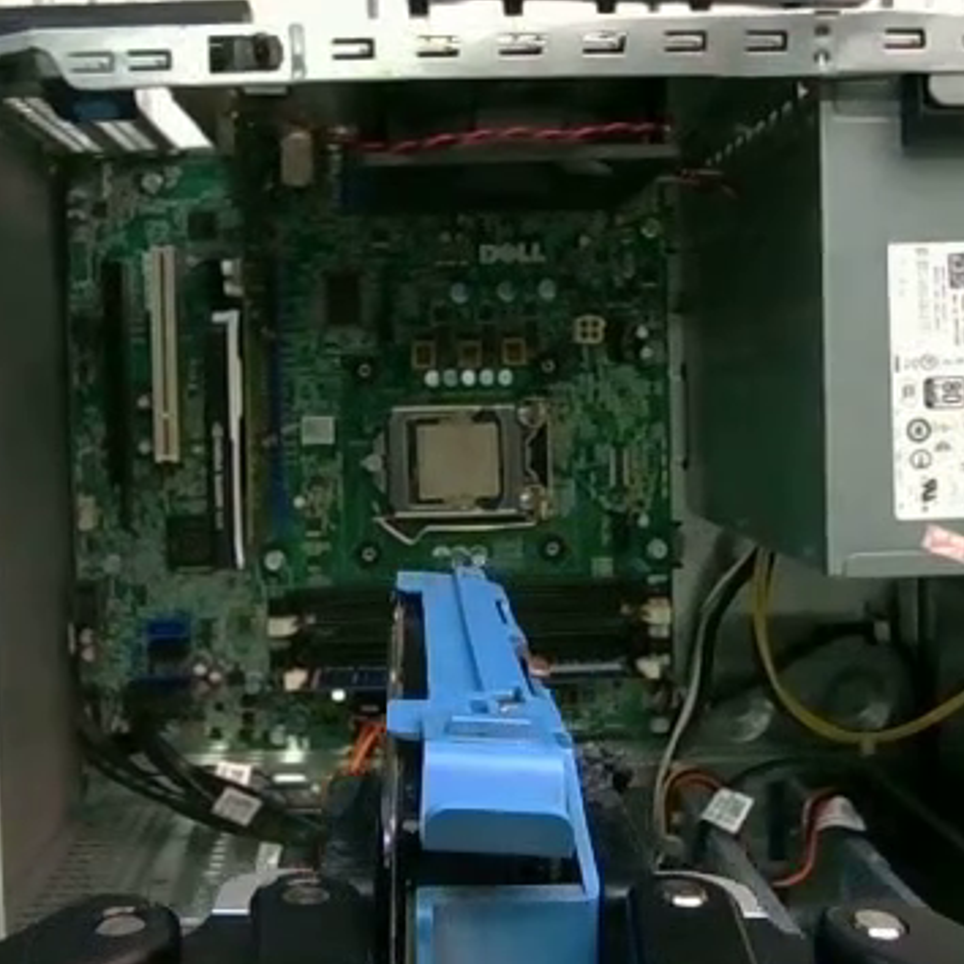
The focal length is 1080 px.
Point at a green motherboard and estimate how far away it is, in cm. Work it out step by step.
Pixel: (333, 398)
Edges: (76, 452), (667, 442)
Apparent span = sqrt((667 - 76)^2 + (452 - 442)^2) = 591 px
Physical span ≈ 24.2 cm
Depth = focal length * physical span / apparent span = 1080 * 24.2 / 591 = 44.2 cm
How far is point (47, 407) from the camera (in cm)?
41.0
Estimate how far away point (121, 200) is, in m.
0.438
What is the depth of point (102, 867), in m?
0.380
